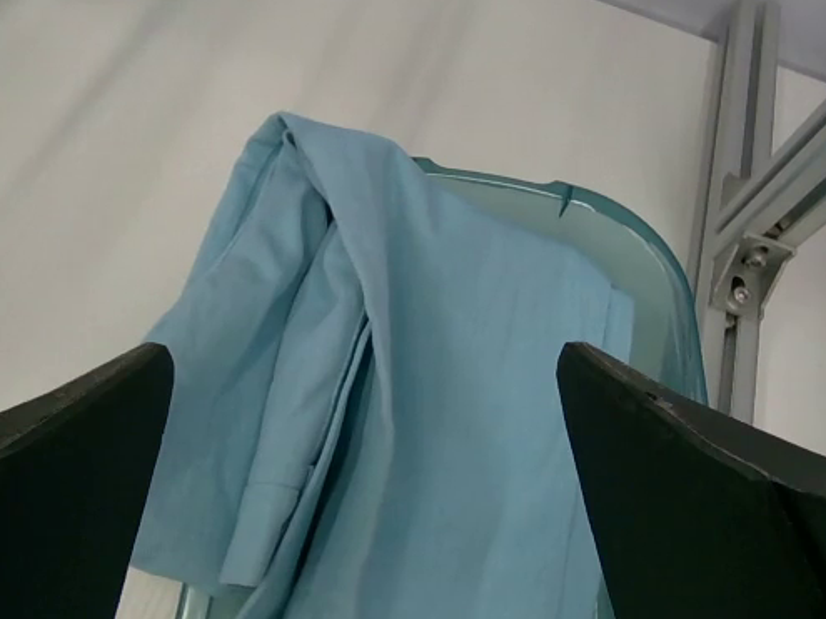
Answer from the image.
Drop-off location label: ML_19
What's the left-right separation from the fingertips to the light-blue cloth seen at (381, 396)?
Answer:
Right: 0.4 centimetres.
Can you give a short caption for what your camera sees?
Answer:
Blue fabric draped over a teal container
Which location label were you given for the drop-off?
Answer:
Location ML_19
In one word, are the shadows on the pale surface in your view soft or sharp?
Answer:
Soft
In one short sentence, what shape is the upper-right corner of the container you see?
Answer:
The container's upper-right corner is rounded.
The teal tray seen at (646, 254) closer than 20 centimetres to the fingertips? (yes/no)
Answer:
No.
